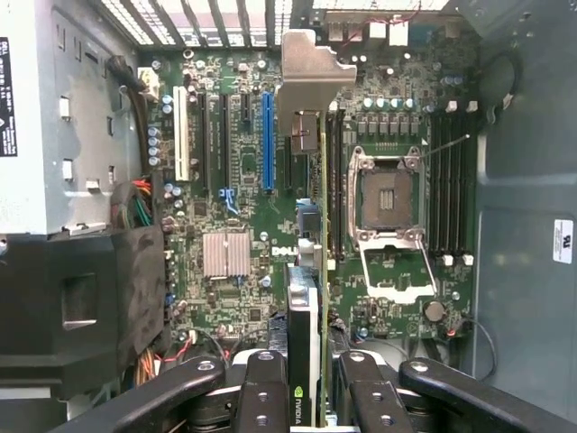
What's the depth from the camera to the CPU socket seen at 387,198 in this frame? 0.350 metres
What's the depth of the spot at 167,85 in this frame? 0.336 metres
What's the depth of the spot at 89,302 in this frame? 0.220 metres
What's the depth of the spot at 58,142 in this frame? 0.212 metres
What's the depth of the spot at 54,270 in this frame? 0.201 metres
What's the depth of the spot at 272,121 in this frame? 0.339 metres
